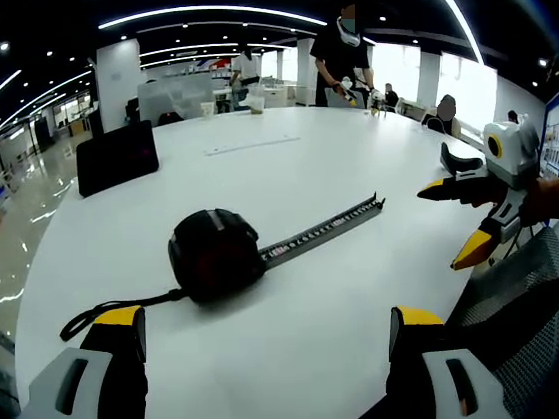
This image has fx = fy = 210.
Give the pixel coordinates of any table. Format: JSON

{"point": [345, 154]}

